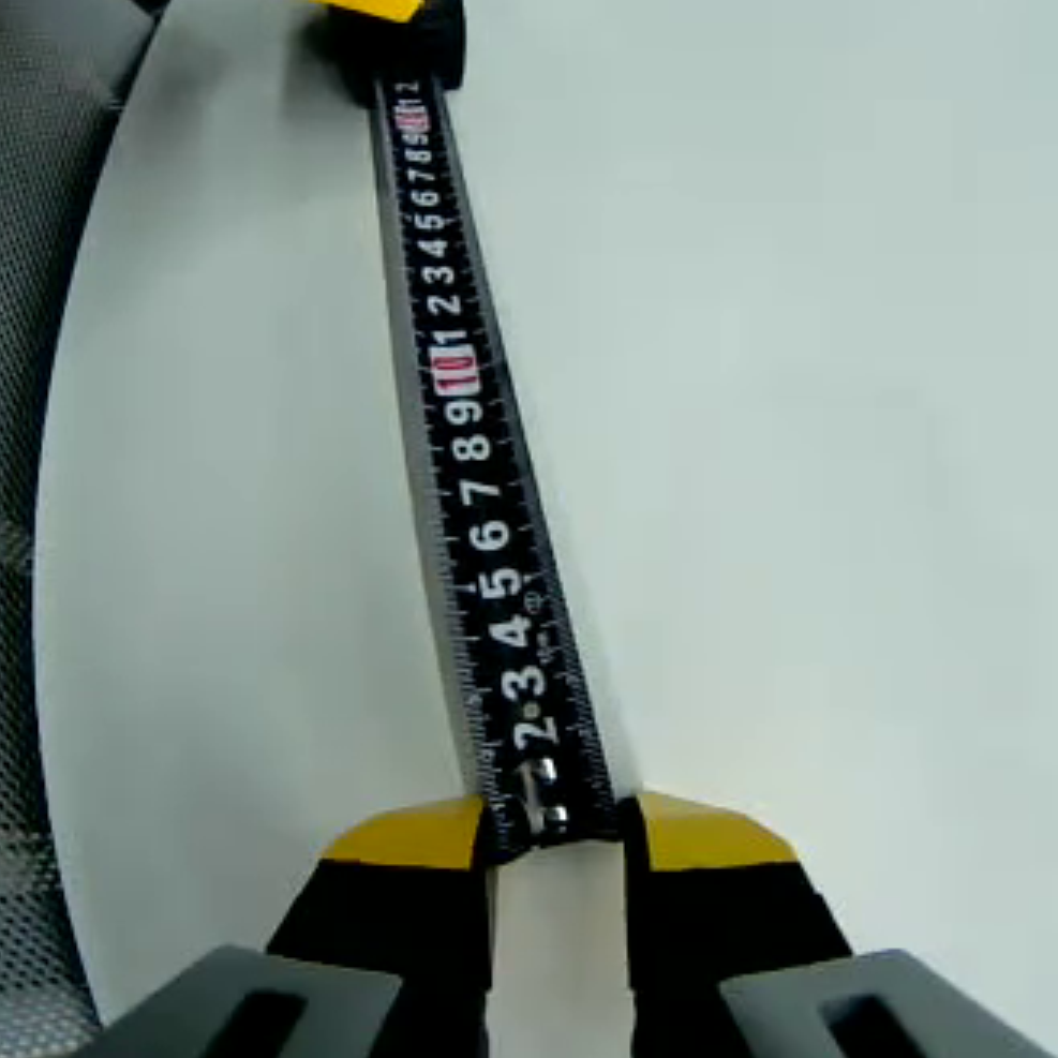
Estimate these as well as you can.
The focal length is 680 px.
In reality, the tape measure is 2.4 cm wide.
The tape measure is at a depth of 12.9 cm.
